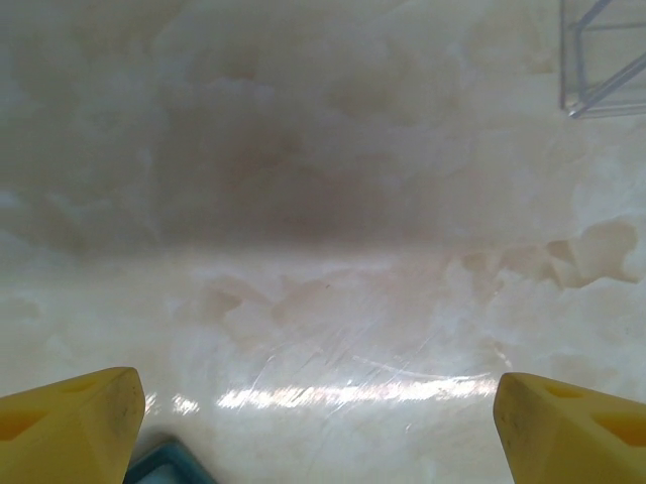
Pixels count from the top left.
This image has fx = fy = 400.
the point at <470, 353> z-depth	16.0 cm
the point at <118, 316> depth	13.9 cm
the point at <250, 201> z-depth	13.9 cm
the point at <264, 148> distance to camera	13.7 cm
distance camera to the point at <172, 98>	13.1 cm
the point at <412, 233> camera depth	14.9 cm
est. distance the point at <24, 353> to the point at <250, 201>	9.5 cm
